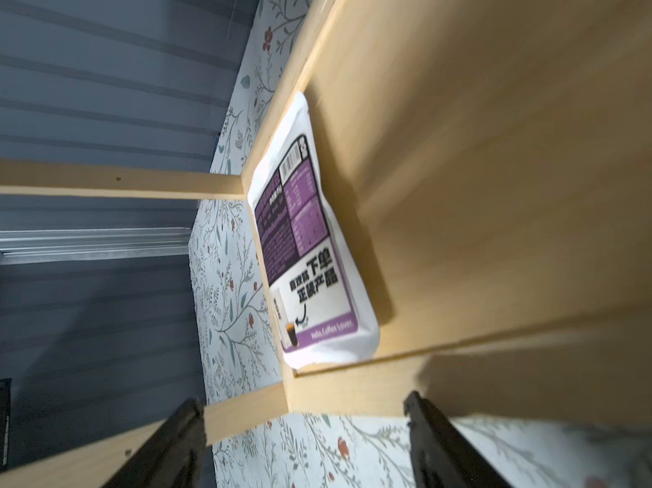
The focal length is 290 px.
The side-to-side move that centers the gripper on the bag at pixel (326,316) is 0.3 inches right.
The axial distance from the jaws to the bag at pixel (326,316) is 1.8 inches.
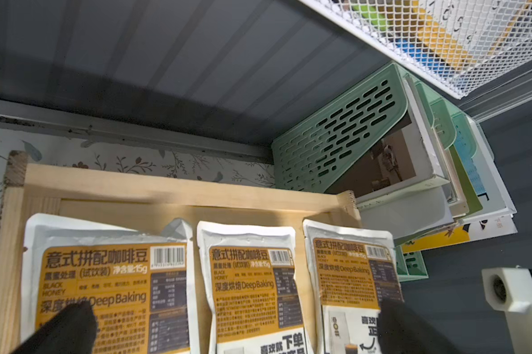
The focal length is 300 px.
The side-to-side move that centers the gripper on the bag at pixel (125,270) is 2.2 inches left.
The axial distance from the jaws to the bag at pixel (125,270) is 2.1 inches.
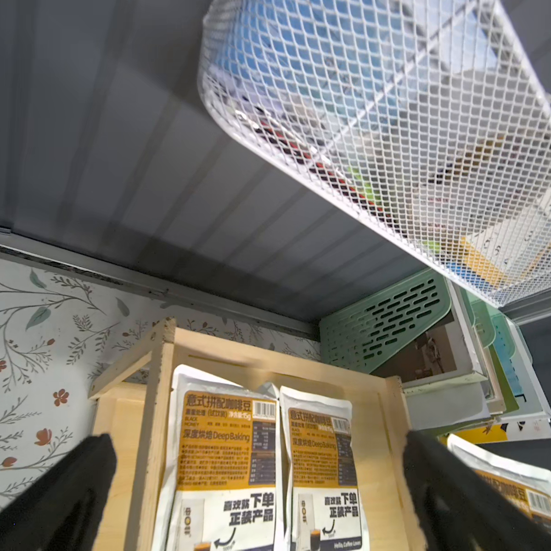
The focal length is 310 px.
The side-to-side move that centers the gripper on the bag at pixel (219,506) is 0.9 inches left.
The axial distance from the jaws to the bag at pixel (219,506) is 2.0 inches.
